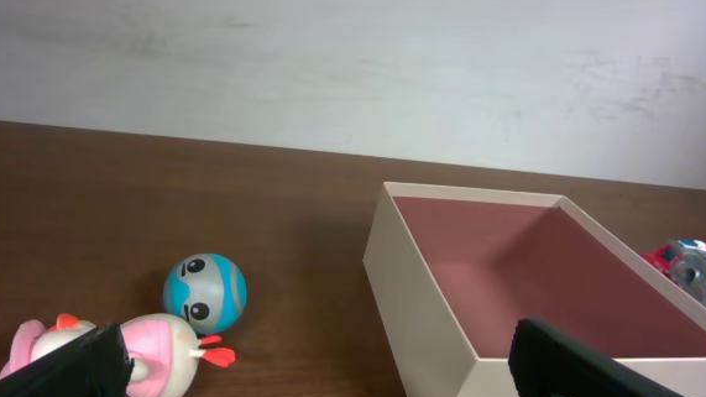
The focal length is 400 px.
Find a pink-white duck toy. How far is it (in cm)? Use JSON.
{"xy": [162, 341], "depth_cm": 23.3}
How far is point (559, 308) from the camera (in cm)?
38.5
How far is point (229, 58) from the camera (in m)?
0.553
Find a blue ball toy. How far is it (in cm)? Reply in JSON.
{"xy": [205, 283], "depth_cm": 27.2}
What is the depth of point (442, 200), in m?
0.382
